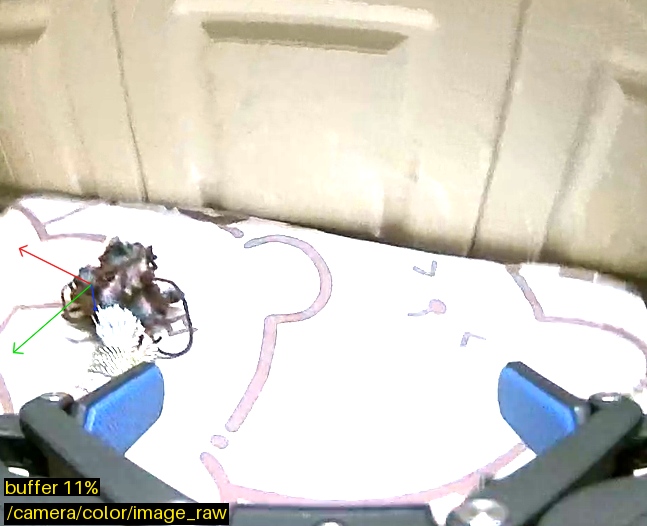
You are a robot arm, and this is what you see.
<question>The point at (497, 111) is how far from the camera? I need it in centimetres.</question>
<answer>39.0</answer>
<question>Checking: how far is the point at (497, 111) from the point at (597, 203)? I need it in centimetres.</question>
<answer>12.1</answer>
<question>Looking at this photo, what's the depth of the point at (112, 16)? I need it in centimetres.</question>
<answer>40.1</answer>
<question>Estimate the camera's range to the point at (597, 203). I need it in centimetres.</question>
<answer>40.4</answer>
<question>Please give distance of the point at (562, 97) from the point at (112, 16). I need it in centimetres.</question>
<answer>38.8</answer>
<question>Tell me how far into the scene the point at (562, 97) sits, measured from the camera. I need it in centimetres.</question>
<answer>36.0</answer>
